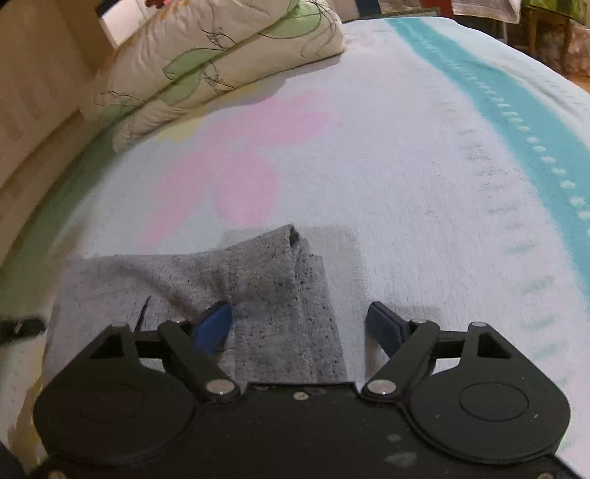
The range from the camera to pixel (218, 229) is 0.252 m.
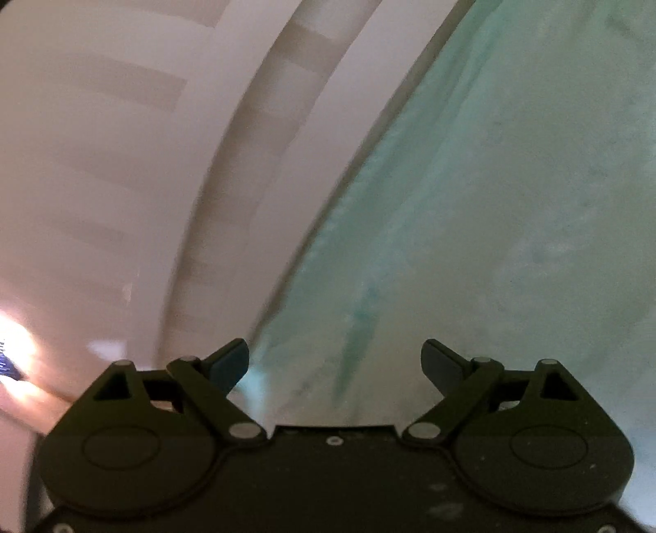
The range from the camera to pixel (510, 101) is 0.195 m.
